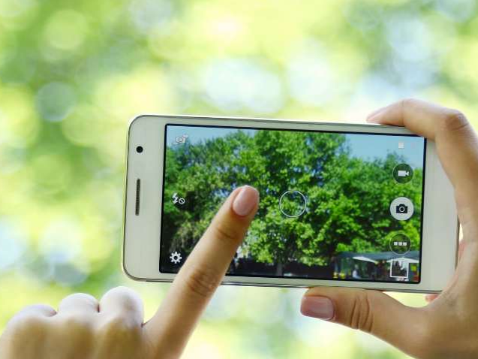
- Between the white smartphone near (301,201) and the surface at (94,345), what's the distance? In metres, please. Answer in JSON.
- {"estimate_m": 0.122}
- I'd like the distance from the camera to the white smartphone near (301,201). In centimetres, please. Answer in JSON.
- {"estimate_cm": 39.2}
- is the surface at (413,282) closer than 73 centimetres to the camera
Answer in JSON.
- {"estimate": true}
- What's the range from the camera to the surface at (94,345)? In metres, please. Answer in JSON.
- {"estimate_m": 0.310}
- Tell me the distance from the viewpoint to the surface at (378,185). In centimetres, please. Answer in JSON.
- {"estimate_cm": 39.4}
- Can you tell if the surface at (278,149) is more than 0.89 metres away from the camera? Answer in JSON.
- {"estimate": false}
